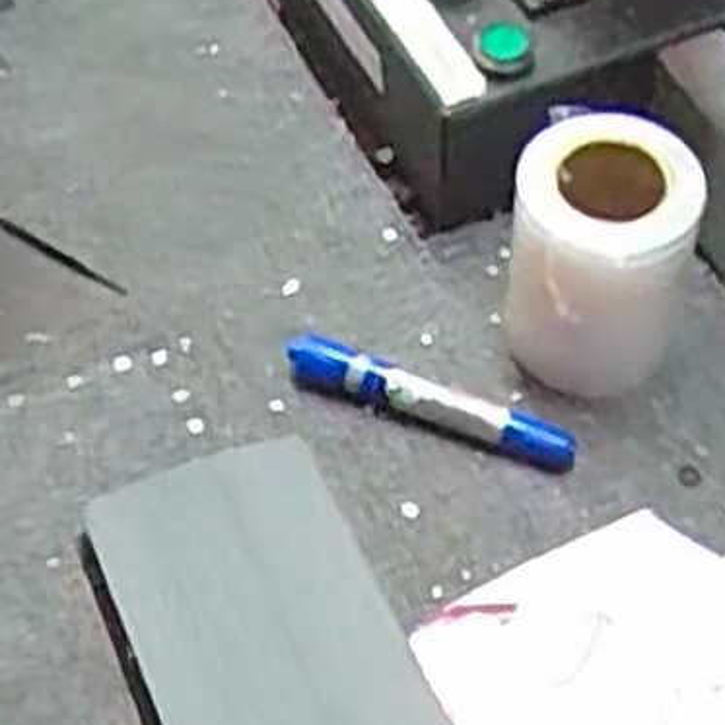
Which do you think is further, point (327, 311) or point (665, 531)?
point (327, 311)

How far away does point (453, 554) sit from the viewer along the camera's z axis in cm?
63.0

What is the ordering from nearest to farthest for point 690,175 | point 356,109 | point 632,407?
point 690,175
point 632,407
point 356,109

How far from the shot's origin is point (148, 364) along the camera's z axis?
68.3 cm

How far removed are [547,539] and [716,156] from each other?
0.19 metres

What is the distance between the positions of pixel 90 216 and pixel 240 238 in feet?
0.26

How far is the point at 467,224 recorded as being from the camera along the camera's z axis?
71.5 centimetres

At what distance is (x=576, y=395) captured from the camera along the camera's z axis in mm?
668

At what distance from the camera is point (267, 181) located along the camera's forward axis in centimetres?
73.6

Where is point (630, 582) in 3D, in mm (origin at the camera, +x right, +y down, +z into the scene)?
(110, 90, 597)

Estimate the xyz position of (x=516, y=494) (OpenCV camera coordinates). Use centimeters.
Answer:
(6.7, 5.7, 63.6)

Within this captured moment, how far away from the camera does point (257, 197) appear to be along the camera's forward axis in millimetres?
730

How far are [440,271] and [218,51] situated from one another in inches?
7.37

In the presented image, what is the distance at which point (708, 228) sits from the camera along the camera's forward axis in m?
0.67

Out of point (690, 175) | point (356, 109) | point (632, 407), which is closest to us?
point (690, 175)

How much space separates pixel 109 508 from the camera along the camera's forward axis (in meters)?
0.63

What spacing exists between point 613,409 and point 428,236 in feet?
0.41

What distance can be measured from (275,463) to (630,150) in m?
0.20

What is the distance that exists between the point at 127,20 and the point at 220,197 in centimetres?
15.5

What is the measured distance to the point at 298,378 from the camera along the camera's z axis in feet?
2.18

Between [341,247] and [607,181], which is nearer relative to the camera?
[607,181]

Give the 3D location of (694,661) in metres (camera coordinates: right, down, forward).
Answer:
(0.131, 0.118, 0.574)
